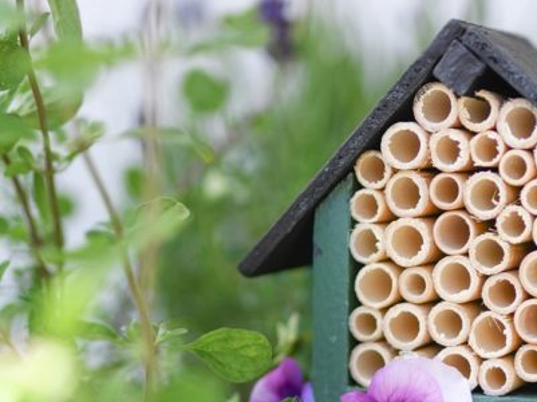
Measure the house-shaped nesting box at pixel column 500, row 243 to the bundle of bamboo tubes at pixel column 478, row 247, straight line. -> 0.6 cm
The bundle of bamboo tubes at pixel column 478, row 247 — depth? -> 49.5 cm
